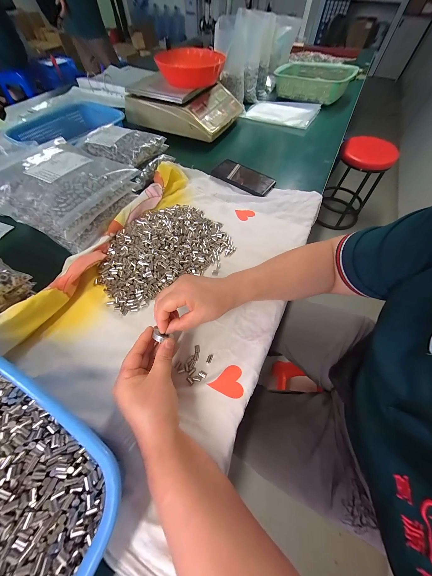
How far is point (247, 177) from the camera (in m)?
0.511
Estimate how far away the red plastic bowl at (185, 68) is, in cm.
61.4
